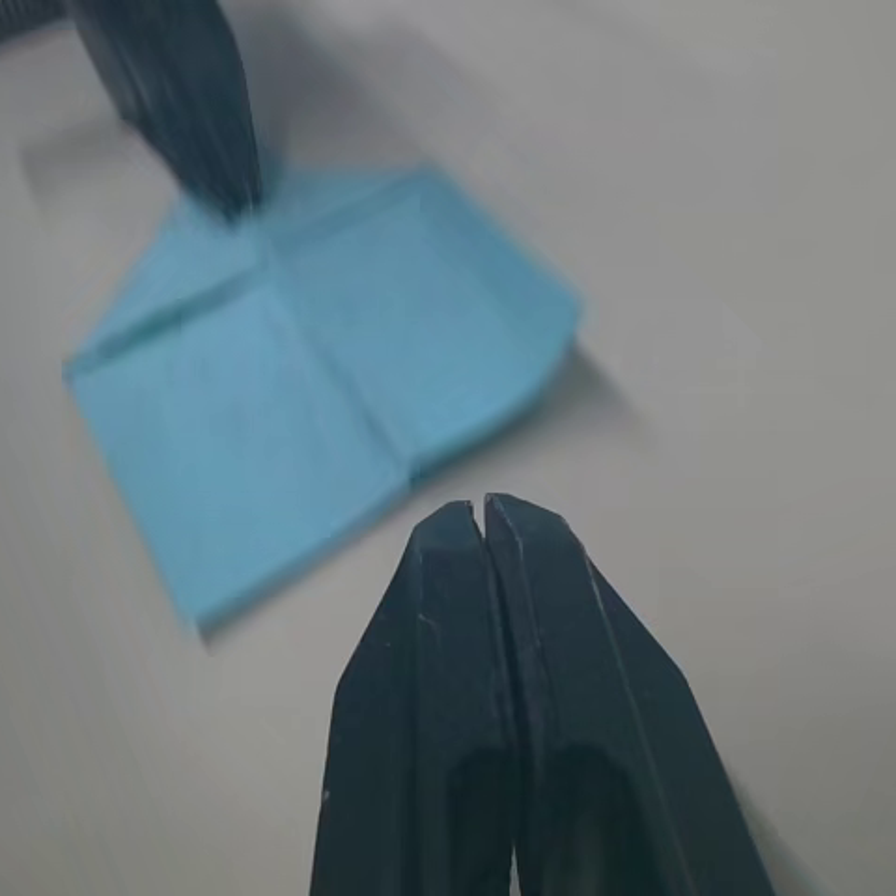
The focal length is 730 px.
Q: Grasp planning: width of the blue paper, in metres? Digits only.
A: 0.106
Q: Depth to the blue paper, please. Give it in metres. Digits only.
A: 0.162
